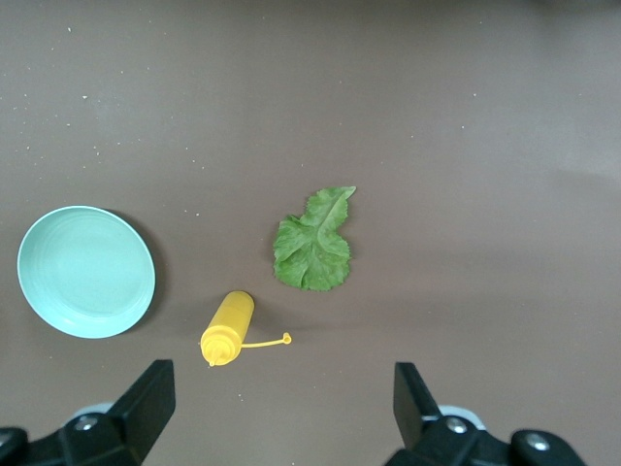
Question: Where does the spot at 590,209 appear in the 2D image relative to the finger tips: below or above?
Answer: In the 2D image, the spot at 590,209 is above the finger tips.

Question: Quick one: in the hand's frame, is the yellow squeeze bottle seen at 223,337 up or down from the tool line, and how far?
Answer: Shift 8.7 centimetres down.

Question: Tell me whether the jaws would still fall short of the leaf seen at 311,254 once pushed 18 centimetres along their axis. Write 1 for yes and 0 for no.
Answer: 1

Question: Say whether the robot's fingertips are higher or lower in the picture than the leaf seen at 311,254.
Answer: The robot's fingertips are lower in the picture.

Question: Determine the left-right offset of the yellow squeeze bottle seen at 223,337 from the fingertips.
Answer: It's 8.9 centimetres left.

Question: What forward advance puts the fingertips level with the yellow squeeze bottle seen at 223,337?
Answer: Still 25.6 centimetres.

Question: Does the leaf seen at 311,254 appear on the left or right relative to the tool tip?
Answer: I'd say right.

